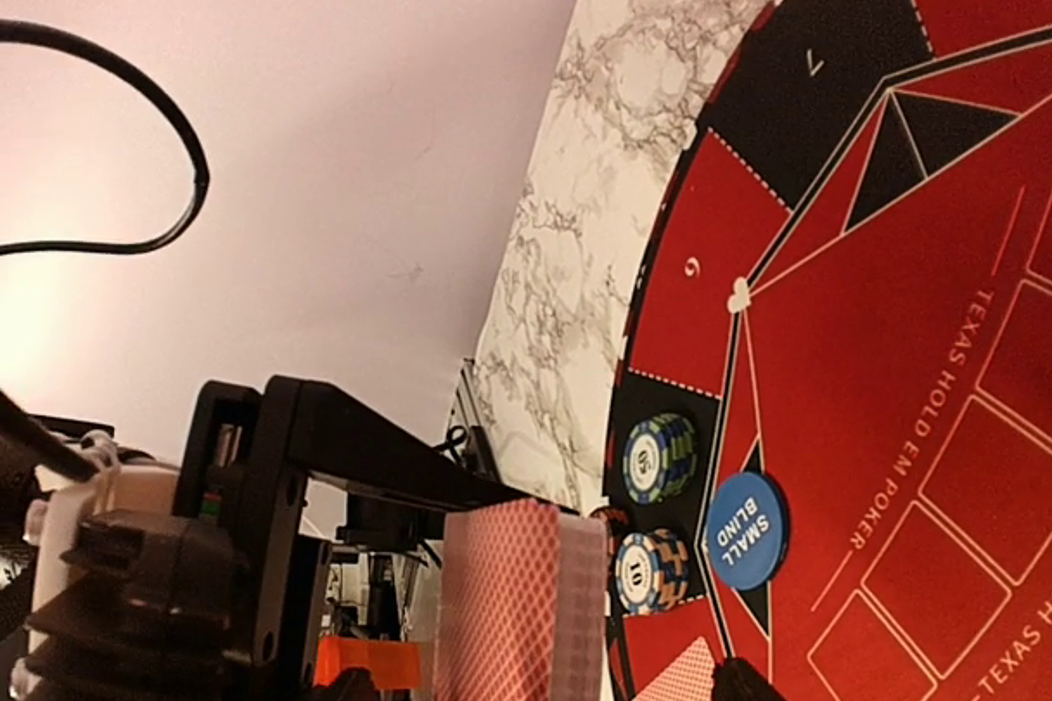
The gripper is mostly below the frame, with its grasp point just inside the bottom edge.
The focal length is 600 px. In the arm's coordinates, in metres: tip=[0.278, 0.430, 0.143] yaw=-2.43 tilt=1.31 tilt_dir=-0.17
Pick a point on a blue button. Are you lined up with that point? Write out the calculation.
Blue button: at (748, 518)
Where the gripper would land, going straight down: (572, 693)
Error right in the image ≈ -0.082 m, ignoring height (the point only appears right of the landing spot because of the viewpoint)
Error up in the image ≈ 0.051 m
Image right, in the arm's axes = (cos(yaw), sin(yaw)) = (cos(-2.43), sin(-2.43)) = (-0.757, -0.653)
Image up, in the arm's axes = (-sin(yaw), cos(yaw)) = (0.653, -0.757)
Move = error right × image right + error up × image up = -0.082 × (-0.757, -0.653) + 0.051 × (0.653, -0.757) = (0.095, 0.015) m
Goal = tip + move = (0.278, 0.430) + (0.095, 0.015) = (0.373, 0.445) m
Length of the move = √(0.095² + 0.015²) = 0.096 m
Lined up (within 0.02 m)? 0.096 ≥ 0.02, so no
